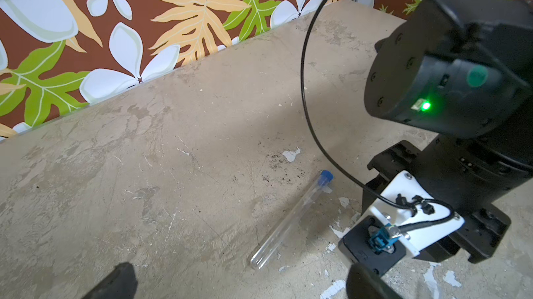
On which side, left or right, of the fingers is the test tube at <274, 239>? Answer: Right
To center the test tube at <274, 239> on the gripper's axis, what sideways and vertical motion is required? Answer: 0.041 meters to the right and 0.128 meters down
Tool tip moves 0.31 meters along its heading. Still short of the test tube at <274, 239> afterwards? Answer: Nope
